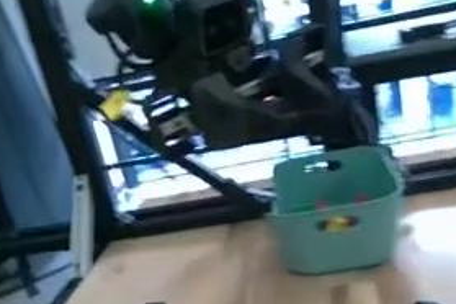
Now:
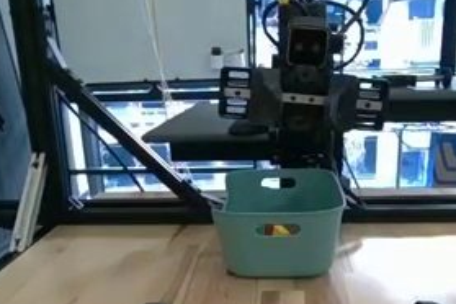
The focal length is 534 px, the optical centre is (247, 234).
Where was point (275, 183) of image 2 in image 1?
[321, 169]
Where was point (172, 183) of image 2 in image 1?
[216, 184]
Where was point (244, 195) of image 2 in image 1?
[292, 188]
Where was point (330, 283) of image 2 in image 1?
[398, 269]
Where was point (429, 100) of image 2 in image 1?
out of view
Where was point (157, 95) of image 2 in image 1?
hidden
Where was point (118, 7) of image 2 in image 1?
out of view
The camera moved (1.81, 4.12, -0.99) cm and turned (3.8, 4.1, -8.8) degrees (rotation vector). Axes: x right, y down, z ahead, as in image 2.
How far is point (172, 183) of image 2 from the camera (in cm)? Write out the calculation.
Same point in image 1: (216, 184)
Lens distortion: small
Corrected for the turn = (216, 184) rotated by (-3.8, -4.1, 8.8) degrees = (183, 212)
Shift in y = 212 − 183 = 29 px
Pixels from centre = 212 − 234 = -22 px
Depth = (focal length × move down − pixels from centre × move ahead) ÷ shift = (534 × 4.12 − (-22) × (-0.99)) ÷ 29 = (2200.08 − 21.78) ÷ 29 = 2178.3 ÷ 29 = 75.1 cm
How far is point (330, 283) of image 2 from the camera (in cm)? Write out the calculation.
Same point in image 1: (398, 269)
Lens distortion: small
Corrected for the turn = (398, 269) rotated by (-3.8, -4.1, 8.8) degrees = (349, 323)
Shift in y = 323 − 283 = 40 px
Pixels from centre = 323 − 234 = 89 px
Depth = (focal length × move down − pixels from centre × move ahead) ÷ shift = (534 × 4.12 − 89 × (-0.99)) ÷ 40 = (2200.08 − (-88.11)) ÷ 40 = 2288.19 ÷ 40 = 57.2 cm
